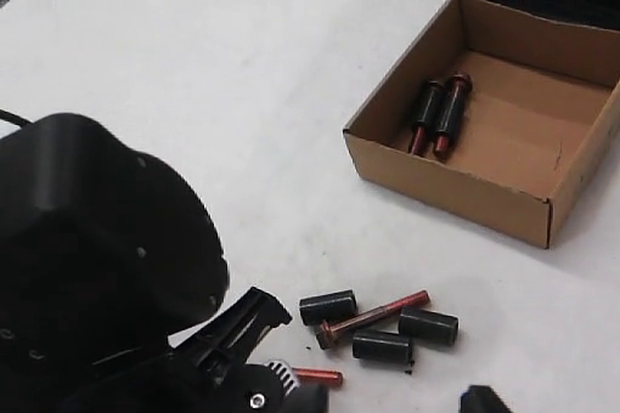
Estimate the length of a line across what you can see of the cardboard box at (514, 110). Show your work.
Physical size ≈ 14.9 cm
Edge pixels: (395, 64), (606, 147)
Size in the image = √((606 - 395)² + (147 - 64)²) = 227 px
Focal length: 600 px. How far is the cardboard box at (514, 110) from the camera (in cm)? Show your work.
Depth = focal length · physical size / size in the image = 600 · 14.9 / 227 = 39.4 cm
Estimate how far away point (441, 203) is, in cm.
39.1
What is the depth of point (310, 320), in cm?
36.5
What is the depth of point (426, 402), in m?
0.338
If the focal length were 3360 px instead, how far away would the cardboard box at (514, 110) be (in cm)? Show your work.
Depth = focal length · physical size / size in the image = 3360 · 14.9 / 227 = 220.5 cm
